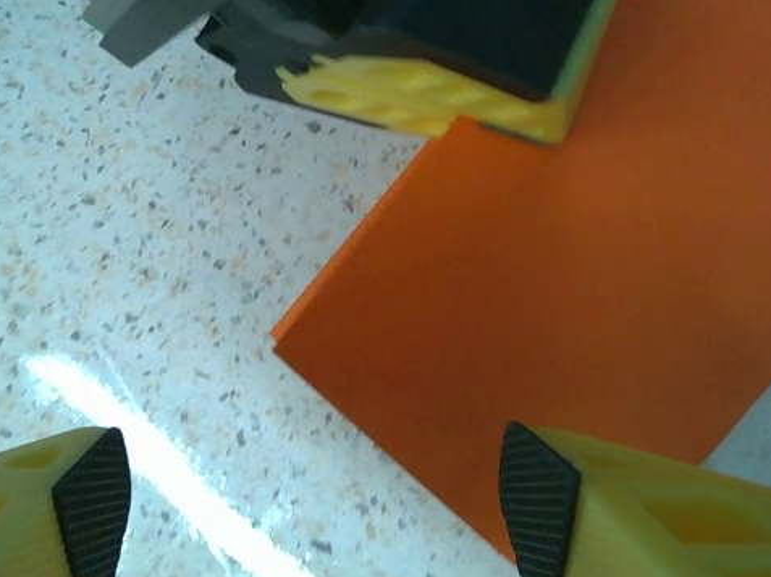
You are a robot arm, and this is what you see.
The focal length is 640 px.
how far left-right is the orange sheet seen at (606, 235) relative to the hand
Right: 64 millimetres.
In the wrist image, what vertical offset does the orange sheet seen at (606, 235) have from the end effector's pointing axis?
Up: 9 millimetres.
How far forward along the tool axis does the orange sheet seen at (606, 235) sit relative to the gripper's fingertips?
55 millimetres.
